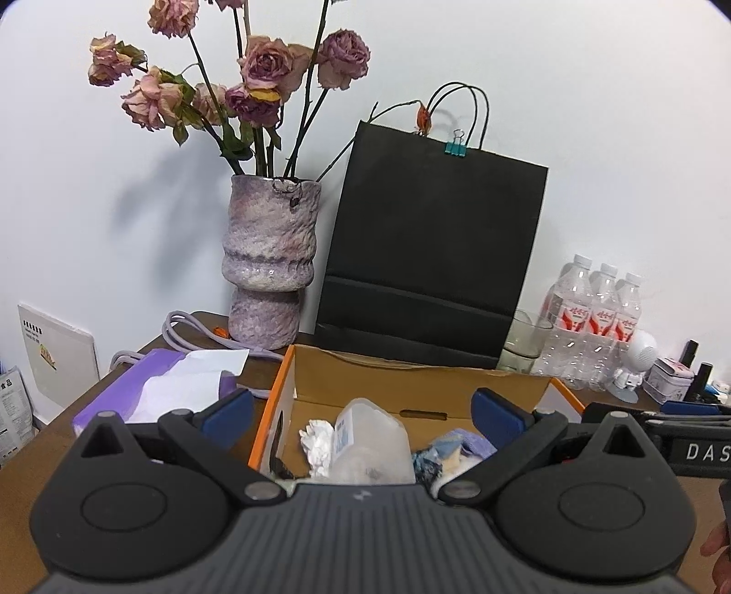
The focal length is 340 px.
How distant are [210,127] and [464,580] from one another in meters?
0.46

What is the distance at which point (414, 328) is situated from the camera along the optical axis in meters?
0.44

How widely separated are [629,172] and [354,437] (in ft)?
2.05

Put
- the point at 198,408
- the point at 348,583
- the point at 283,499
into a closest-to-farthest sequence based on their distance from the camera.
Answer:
1. the point at 348,583
2. the point at 283,499
3. the point at 198,408

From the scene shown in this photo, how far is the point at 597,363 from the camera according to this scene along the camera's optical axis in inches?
19.97

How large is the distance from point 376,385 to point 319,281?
0.724 feet

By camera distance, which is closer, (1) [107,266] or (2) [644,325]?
(2) [644,325]

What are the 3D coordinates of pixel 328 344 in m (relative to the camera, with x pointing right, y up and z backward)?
(-0.047, -0.049, -0.449)

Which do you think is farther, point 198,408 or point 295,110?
point 295,110

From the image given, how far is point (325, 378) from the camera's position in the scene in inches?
14.59

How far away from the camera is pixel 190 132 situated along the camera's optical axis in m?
0.49

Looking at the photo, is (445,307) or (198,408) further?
(445,307)

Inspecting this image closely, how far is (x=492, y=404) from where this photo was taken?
0.12 m

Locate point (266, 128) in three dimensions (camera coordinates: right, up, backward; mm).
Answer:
(-111, 205, -340)

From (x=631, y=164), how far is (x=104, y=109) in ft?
3.44

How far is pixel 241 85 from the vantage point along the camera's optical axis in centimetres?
27.5

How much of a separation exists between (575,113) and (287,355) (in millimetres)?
577

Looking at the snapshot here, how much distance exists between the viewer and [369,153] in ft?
1.27

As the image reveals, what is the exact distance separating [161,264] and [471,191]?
0.55 m

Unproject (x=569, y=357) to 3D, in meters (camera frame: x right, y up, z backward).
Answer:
(0.353, -0.085, -0.506)

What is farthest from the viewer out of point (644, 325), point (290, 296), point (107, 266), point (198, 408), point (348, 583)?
point (107, 266)

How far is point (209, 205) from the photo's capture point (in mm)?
529

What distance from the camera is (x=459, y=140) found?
0.46 m
